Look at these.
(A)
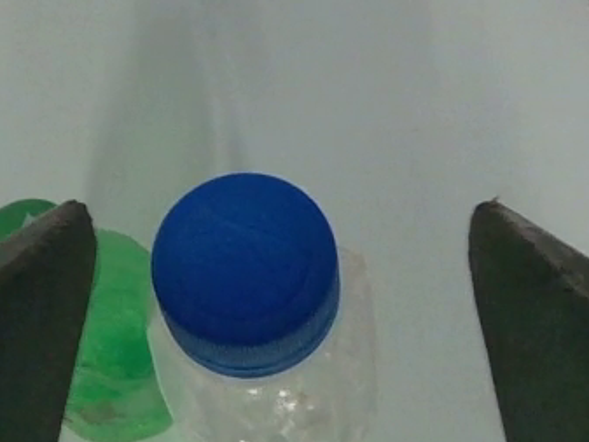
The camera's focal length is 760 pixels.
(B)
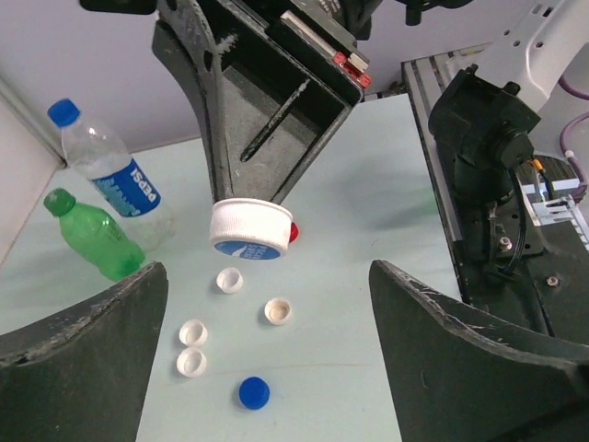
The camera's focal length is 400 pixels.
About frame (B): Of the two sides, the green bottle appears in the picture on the left.
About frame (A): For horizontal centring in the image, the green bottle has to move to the right.
